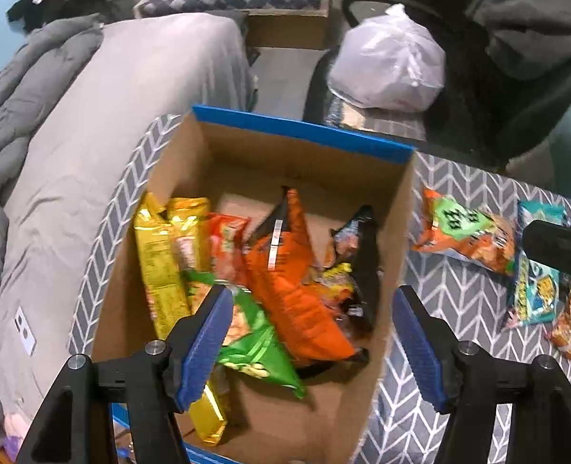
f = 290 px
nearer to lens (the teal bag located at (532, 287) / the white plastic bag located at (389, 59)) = The teal bag.
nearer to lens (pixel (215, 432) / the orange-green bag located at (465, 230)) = Pixel (215, 432).
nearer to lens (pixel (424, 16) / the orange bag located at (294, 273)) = The orange bag located at (294, 273).
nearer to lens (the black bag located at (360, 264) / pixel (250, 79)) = The black bag located at (360, 264).
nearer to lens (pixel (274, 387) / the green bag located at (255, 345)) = The green bag located at (255, 345).
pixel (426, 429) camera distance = 0.237 meters.
